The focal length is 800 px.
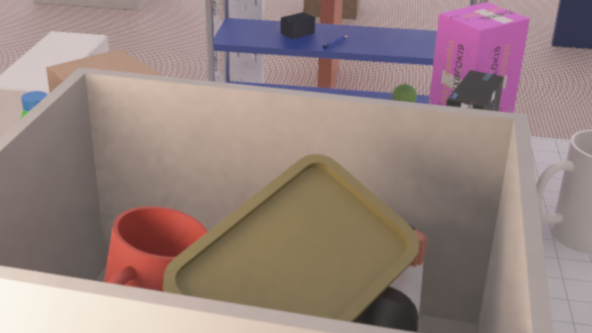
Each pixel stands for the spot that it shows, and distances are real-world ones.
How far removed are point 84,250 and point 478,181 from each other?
1.232 ft

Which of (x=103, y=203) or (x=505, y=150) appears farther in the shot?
(x=103, y=203)

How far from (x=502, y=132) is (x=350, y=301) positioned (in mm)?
211

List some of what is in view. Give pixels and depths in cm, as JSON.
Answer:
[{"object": "tray", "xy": [300, 247], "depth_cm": 57.6}]

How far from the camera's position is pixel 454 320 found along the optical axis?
773 millimetres

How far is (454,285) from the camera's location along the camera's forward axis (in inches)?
29.66

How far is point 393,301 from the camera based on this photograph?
605mm

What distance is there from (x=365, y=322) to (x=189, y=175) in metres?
0.240

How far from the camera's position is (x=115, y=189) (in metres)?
0.778

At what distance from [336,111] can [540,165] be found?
454 mm

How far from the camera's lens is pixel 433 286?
0.759m

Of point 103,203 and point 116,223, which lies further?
point 103,203

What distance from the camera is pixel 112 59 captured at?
105.7 cm

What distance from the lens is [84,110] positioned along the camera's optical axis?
0.730m

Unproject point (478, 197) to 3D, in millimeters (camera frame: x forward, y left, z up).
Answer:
(703, -159, -27)

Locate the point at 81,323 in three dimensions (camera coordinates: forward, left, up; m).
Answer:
(0.467, 0.125, -0.092)

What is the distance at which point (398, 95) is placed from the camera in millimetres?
1946
